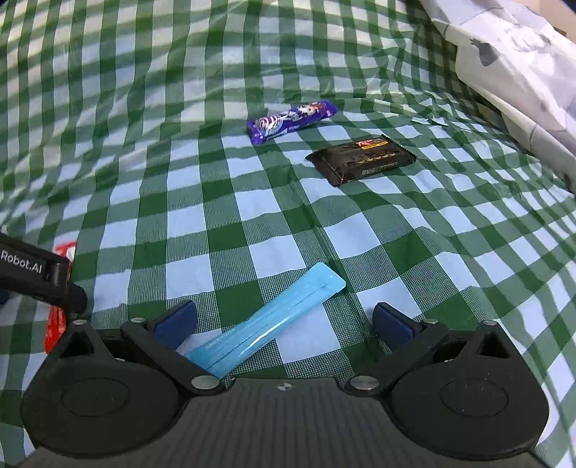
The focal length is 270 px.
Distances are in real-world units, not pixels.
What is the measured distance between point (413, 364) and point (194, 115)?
370mm

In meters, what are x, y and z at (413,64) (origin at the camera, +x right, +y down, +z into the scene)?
(0.274, -0.376, 0.436)

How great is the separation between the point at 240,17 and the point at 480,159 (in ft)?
1.40

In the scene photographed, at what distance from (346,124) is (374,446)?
36.2 cm

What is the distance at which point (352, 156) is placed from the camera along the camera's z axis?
252mm

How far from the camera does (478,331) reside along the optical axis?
7.2 cm

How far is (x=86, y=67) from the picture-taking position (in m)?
0.27

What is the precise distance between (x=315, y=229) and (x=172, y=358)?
14.2 cm

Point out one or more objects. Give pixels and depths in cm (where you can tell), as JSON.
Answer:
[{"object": "wrinkled green-and-white checked plastic tablecloth", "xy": [223, 202], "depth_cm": 21.7}, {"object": "crumpled white printed fabric", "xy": [511, 68]}]

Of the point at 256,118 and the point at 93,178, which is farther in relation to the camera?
the point at 256,118

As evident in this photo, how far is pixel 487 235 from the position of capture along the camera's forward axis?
195 millimetres

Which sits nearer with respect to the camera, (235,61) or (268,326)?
(268,326)

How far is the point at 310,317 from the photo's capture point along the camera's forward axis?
0.14m

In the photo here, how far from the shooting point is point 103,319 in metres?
0.14

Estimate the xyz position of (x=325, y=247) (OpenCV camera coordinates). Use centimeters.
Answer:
(2.6, 0.5, 17.9)

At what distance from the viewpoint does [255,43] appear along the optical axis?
1.132ft

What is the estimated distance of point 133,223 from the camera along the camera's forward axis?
19.9 cm

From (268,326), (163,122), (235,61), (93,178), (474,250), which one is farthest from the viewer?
(235,61)
